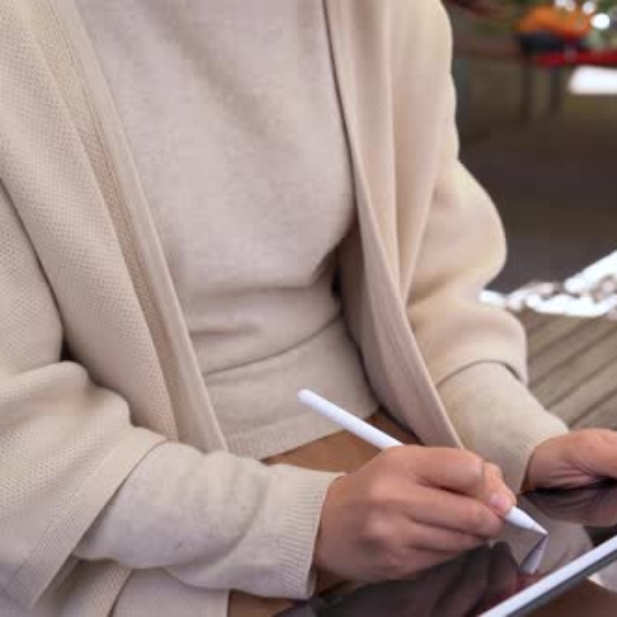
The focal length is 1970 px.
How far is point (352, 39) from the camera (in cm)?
117.4
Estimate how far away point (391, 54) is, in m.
1.199
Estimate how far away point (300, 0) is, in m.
1.152
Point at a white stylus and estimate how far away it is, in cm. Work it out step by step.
Pixel: (391, 443)
Endpoints: (298, 393), (547, 534)
Span in pixels = sqrt((547 - 298)^2 + (534 - 393)^2) = 286 px
Real span: about 16.0 cm
Depth = focal length * real span / span in pixels = 1970 * 16.0 / 286 = 110.2 cm
